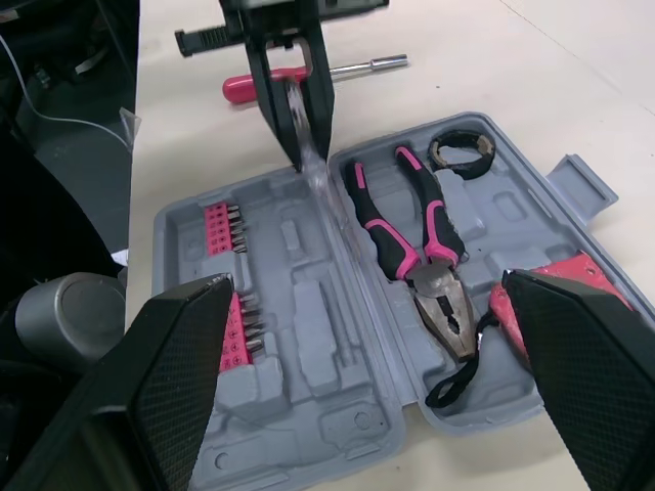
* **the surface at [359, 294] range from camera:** 22 centimeters
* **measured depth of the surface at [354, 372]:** 21 centimeters
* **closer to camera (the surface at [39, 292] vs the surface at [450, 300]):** the surface at [450, 300]
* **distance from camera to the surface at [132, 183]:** 36 centimeters
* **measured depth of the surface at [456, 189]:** 25 centimeters
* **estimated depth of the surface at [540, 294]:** 9 centimeters
